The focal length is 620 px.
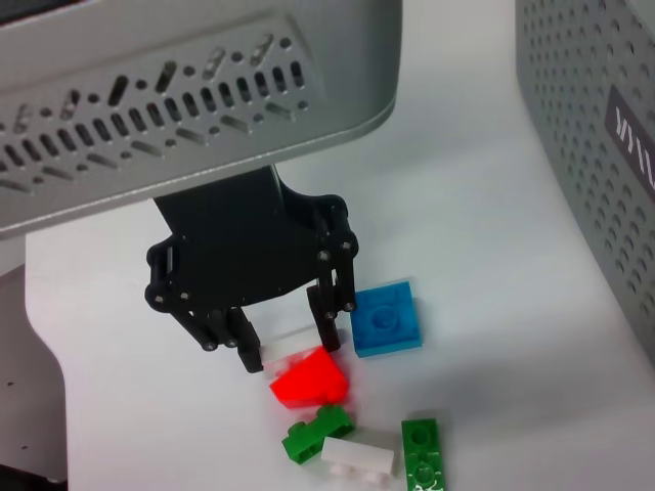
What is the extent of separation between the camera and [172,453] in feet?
0.991

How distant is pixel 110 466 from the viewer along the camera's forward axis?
12.06 inches

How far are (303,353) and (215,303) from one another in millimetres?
72

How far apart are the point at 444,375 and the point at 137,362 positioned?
0.161 metres

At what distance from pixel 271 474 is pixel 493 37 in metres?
0.276

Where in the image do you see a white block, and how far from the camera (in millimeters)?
[289,349], 299 millimeters

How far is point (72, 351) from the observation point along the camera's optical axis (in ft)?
1.128

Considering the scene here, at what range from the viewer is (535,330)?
0.939 ft

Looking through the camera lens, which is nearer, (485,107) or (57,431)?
(485,107)

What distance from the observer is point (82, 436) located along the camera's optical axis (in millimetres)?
318

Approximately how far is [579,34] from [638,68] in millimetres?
47

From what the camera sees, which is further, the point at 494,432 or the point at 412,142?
the point at 412,142

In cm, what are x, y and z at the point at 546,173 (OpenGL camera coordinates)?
(11.0, 3.9, -32.3)

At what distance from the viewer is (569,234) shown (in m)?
0.304

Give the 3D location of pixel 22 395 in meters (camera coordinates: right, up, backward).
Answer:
(-0.406, -0.192, -0.815)

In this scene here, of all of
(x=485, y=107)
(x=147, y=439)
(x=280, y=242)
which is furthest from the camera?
(x=485, y=107)

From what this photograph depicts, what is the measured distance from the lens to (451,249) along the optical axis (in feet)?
1.036

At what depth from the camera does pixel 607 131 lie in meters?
0.223
